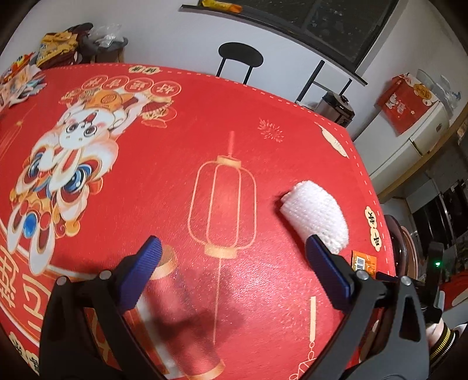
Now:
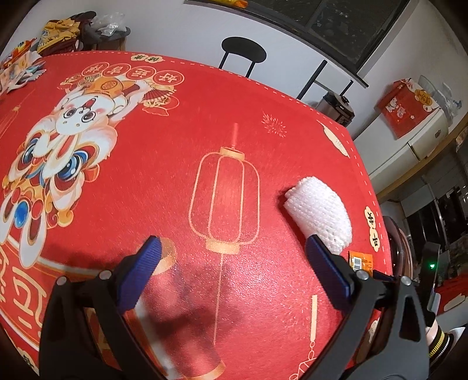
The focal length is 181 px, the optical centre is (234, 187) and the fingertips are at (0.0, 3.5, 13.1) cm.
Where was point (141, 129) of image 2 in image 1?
[140, 142]
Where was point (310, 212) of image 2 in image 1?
[305, 215]
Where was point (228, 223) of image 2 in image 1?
[225, 228]
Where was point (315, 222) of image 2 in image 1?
[311, 225]
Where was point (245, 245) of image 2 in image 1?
[243, 250]
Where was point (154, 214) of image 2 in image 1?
[155, 222]
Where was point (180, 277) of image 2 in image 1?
[181, 281]
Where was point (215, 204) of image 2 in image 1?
[212, 211]
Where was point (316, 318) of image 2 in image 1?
[315, 319]
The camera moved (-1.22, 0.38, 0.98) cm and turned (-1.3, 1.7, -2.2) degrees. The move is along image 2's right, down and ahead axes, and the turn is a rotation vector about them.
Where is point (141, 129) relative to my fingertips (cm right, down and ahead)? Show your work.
In image 1: (140, 142)
Lens distortion: too large to triangulate
Depth ≈ 23.6 cm
Right of the camera ≈ -14.0 cm
Down from the camera ≈ -8.8 cm
Offset = (right, down, depth) - fingertips = (-14.0, -8.8, 23.6) - (0.0, 3.5, 13.1) = (-14.0, -12.3, 10.5) cm
Between the fingers? no
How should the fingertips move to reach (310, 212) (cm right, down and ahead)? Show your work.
In image 1: (305, 215)
Lens distortion: too large to triangulate
Depth ≈ 21.9 cm
Right of the camera ≈ 9.9 cm
Down from the camera ≈ 3.2 cm
Offset = (right, down, depth) - fingertips = (9.9, 3.2, 21.9) - (0.0, 3.5, 13.1) = (9.9, -0.3, 8.8) cm
Between the fingers? no
